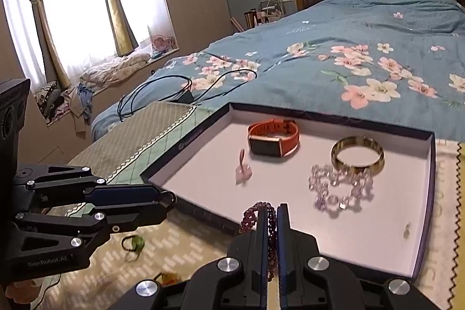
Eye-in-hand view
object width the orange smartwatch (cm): 6.2
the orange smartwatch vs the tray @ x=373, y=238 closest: tray
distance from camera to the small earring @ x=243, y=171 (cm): 29.2
